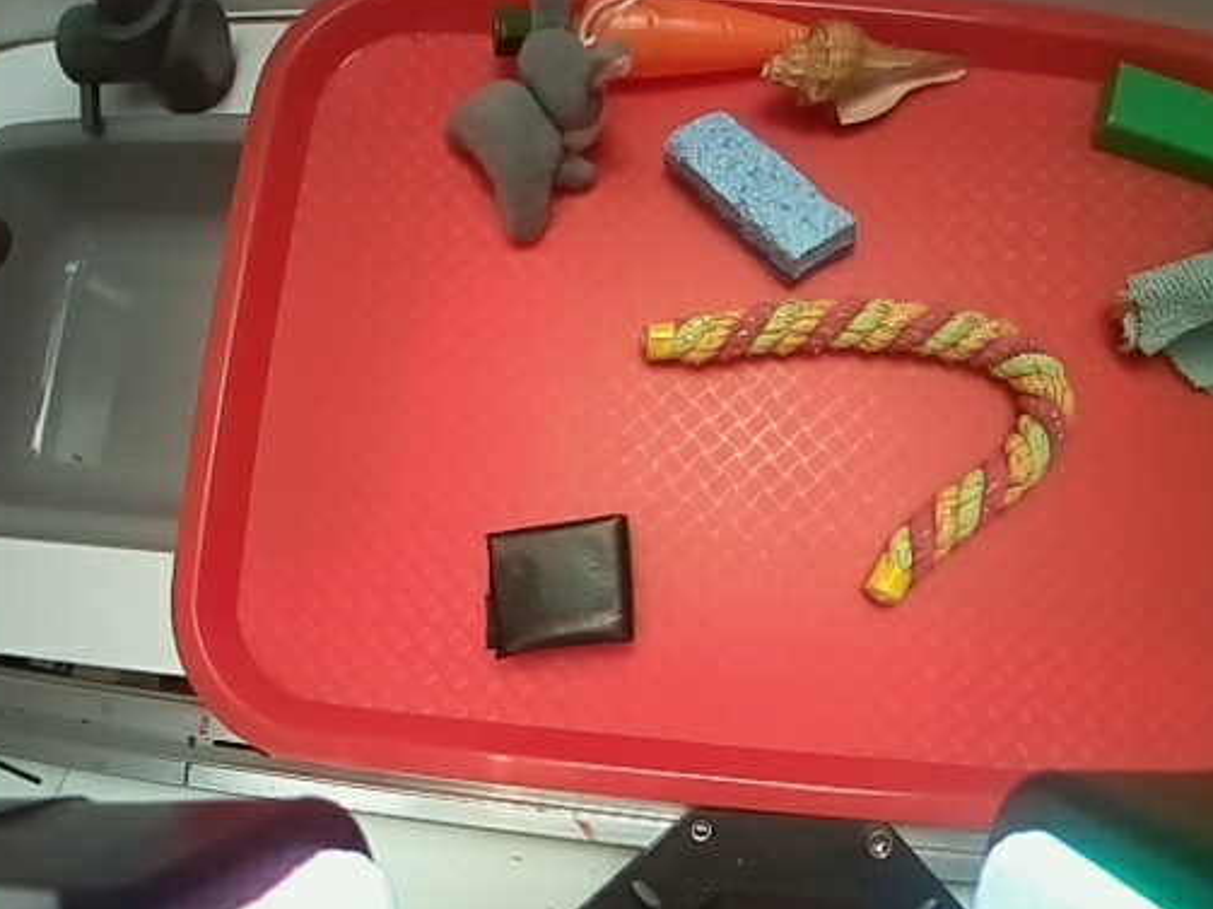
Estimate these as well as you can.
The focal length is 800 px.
Q: Set the gripper width for the black box at (563, 587): how wide is it?
Options: 5 inches | 7 inches | 3 inches | 2 inches
A: 2 inches
Q: Measure the grey plush toy at (534, 128) to the carrot at (693, 37), straight line.
Options: 2 inches | 3 inches
A: 3 inches
Q: If you measured straight from the black box at (563, 587) to the shell at (854, 75) with a ruler, what would you get?
Options: 8 inches | 36 inches | 17 inches | 74 inches
A: 8 inches
